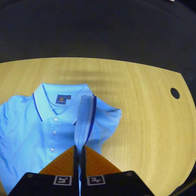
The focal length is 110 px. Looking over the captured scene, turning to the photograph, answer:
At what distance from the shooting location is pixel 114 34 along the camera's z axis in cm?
28.0

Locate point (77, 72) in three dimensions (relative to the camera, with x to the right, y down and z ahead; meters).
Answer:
(-0.067, -0.102, 0.357)

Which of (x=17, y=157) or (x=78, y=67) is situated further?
(x=78, y=67)

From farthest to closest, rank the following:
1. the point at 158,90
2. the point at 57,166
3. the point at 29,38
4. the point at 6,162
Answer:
1. the point at 158,90
2. the point at 29,38
3. the point at 6,162
4. the point at 57,166

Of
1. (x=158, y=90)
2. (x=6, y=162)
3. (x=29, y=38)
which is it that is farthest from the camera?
(x=158, y=90)

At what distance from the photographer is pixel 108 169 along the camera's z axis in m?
0.080

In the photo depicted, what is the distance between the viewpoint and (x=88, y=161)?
95 millimetres

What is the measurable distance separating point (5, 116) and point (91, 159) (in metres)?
0.292

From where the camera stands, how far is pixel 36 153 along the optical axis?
0.638 ft

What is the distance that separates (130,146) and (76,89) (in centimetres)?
24.0

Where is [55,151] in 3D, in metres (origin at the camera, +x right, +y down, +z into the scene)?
(-0.093, 0.142, 0.207)

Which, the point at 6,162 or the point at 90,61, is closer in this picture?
the point at 6,162

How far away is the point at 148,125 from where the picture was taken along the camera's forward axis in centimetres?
28.7

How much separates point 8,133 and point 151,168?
426 millimetres

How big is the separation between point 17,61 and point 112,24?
0.417m

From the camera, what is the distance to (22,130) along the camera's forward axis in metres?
0.218

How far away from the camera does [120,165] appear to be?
0.216m

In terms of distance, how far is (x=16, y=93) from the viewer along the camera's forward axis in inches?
10.84

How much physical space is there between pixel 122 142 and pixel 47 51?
1.398ft

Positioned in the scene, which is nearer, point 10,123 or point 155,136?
point 10,123

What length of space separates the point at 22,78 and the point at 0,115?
17.3 centimetres

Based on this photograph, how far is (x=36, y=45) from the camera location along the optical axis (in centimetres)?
29.2

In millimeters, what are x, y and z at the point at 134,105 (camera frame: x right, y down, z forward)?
(112, 25, 318)
